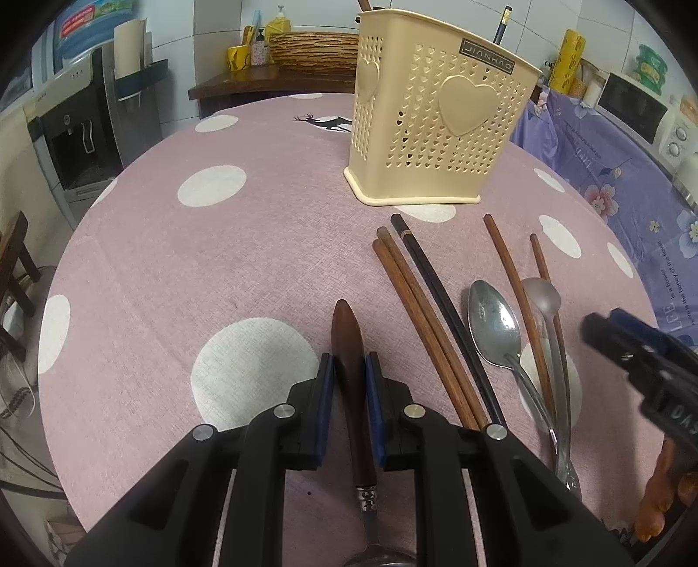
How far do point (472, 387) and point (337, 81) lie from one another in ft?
2.43

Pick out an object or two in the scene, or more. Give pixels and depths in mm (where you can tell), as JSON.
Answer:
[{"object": "purple flowered cloth", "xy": [610, 174]}, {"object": "large metal spoon", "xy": [493, 327], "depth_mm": 140}, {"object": "black chopstick", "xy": [440, 301], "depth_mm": 159}, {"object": "pink dotted tablecloth", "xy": [174, 270], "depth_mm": 151}, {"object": "water dispenser", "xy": [74, 131]}, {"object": "cream perforated utensil holder", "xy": [432, 126], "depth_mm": 160}]

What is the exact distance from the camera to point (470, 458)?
6.3 cm

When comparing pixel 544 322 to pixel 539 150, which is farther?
pixel 539 150

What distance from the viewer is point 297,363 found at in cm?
12.9

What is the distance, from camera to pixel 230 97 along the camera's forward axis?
22.36 inches

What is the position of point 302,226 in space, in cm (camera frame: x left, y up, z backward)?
(3.4, 4.7, -18.6)

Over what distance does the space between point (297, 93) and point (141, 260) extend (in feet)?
2.23

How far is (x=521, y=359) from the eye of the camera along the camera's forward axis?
0.14m

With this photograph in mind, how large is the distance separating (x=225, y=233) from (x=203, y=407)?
0.12 m

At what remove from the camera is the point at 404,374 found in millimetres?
132

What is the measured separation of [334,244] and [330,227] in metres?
0.02

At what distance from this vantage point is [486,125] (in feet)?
0.53

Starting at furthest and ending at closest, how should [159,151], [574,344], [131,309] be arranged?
[159,151] → [574,344] → [131,309]

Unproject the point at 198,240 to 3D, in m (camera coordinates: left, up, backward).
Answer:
(0.109, 0.037, -0.168)

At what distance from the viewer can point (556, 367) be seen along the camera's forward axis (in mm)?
141

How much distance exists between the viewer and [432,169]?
19.4cm

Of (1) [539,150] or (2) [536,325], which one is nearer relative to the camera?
(2) [536,325]
